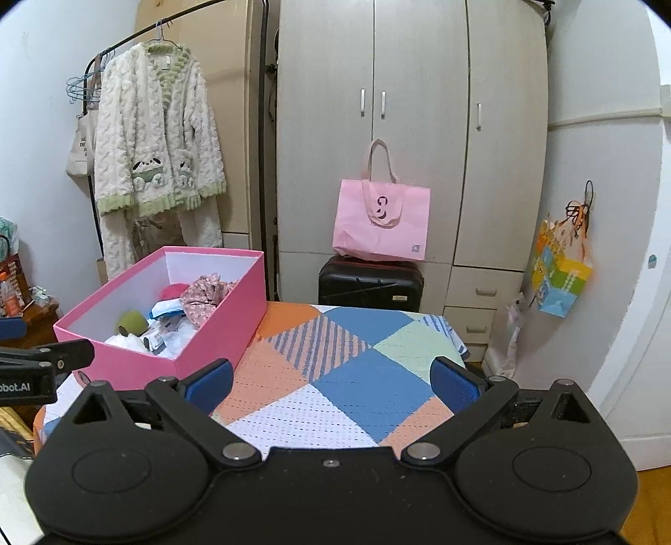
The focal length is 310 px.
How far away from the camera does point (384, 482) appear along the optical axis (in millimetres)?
48

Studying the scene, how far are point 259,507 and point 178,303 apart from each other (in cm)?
42.5

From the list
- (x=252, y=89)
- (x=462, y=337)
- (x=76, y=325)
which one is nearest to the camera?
(x=76, y=325)

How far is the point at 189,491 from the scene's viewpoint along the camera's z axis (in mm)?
42

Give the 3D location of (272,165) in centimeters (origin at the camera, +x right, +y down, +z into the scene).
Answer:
(-26.1, -57.0, 132.9)

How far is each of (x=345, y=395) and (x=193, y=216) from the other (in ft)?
3.720

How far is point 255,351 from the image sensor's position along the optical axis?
44.1 cm

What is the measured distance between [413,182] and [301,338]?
0.820 meters

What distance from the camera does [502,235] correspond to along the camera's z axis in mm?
1092

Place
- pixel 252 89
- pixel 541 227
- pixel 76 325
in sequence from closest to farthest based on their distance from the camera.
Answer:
pixel 76 325
pixel 541 227
pixel 252 89

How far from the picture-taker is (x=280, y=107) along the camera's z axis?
3.248 ft

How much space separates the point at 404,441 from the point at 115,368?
318mm

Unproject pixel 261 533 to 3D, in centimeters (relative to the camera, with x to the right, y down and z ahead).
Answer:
(-1.0, 3.7, 3.6)

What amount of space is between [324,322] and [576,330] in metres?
0.786

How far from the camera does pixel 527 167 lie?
954mm

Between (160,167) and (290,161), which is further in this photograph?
(290,161)

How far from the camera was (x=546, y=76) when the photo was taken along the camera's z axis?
2.527 feet

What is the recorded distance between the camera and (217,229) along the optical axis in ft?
4.317

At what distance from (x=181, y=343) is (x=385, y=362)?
0.279 meters

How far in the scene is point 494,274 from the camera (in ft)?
3.841

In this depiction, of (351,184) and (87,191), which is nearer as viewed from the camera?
(351,184)

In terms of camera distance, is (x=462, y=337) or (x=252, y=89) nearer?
(x=252, y=89)

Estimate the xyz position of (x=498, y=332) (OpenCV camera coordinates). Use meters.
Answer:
(0.738, 0.181, 1.218)
